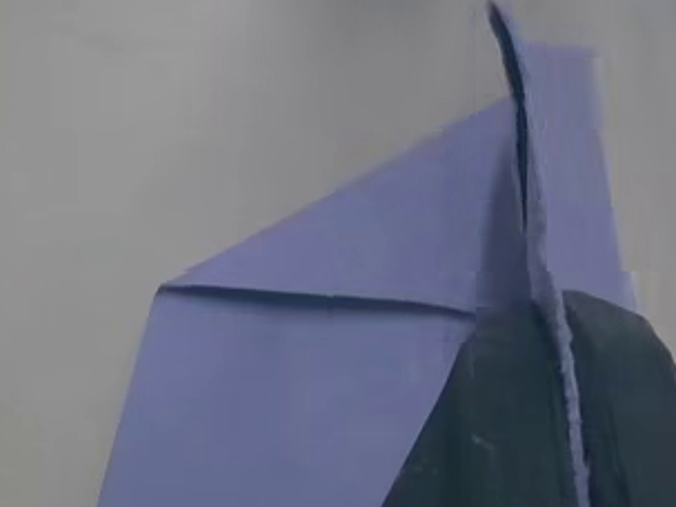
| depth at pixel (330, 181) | 15.4 cm |
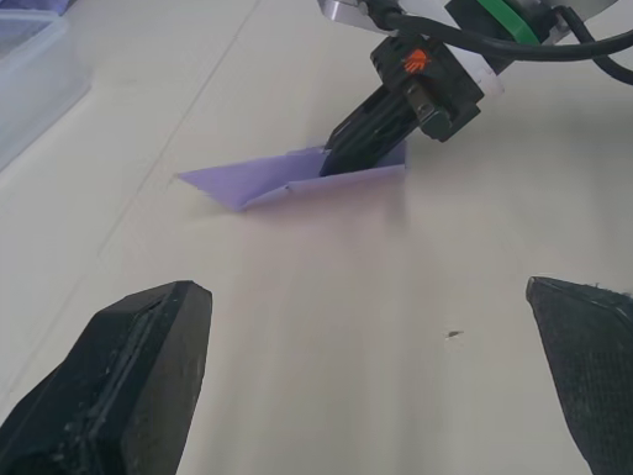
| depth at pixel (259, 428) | 21.4 cm |
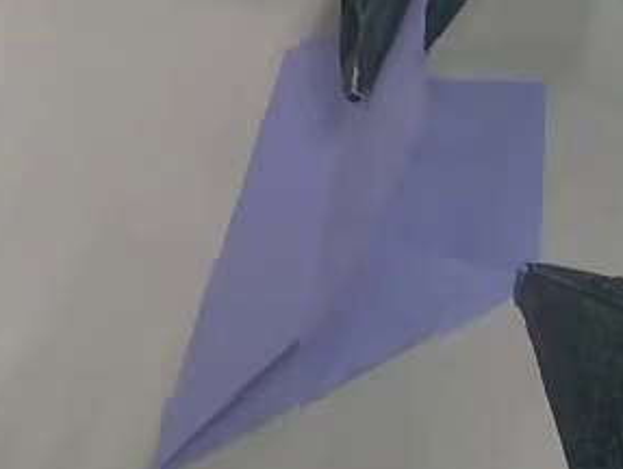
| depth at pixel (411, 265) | 21.7 cm |
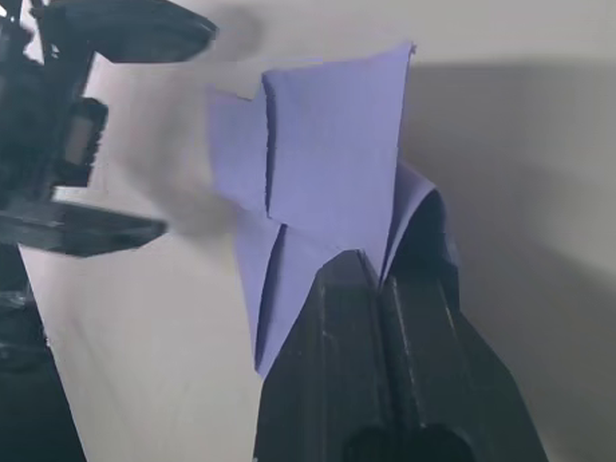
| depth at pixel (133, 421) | 24.9 cm |
